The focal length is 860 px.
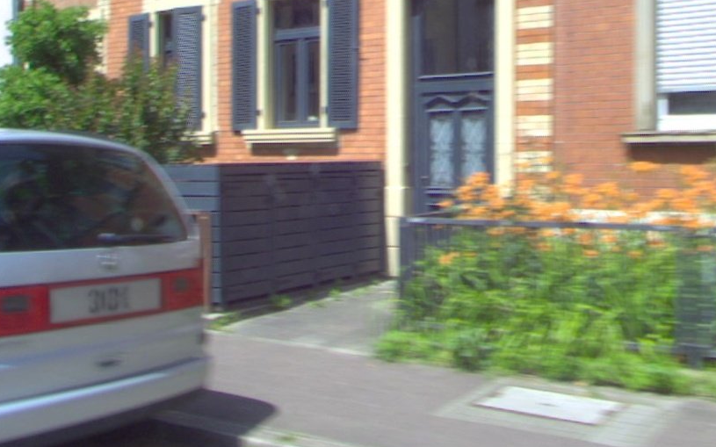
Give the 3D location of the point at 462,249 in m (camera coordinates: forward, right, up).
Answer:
(6.39, 0.78, -0.18)

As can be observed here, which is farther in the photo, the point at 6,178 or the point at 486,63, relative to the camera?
the point at 486,63

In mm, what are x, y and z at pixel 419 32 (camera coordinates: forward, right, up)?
(9780, 713, 2107)

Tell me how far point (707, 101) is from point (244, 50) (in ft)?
18.8

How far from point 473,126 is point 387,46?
4.47 feet

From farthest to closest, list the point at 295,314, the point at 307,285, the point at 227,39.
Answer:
1. the point at 227,39
2. the point at 307,285
3. the point at 295,314

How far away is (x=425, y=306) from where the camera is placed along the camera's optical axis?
21.6ft

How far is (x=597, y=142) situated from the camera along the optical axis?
8457 millimetres

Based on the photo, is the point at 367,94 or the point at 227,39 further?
the point at 227,39

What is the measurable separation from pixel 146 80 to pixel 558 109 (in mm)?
4198

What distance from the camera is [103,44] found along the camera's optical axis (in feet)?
38.2

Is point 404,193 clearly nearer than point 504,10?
No

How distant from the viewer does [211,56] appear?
453 inches

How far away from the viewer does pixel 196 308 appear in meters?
4.70

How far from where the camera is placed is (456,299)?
649cm

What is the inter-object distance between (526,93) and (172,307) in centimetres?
539

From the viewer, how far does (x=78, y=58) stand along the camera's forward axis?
1135 cm

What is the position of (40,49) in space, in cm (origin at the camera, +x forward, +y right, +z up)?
(1100, -398, 211)

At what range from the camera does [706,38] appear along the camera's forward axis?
25.9 ft

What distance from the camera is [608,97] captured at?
8.38m

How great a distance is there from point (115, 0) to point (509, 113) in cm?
658

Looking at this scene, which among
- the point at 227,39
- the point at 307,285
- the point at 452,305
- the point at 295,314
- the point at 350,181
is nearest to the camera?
the point at 452,305

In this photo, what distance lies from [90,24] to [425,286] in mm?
6992
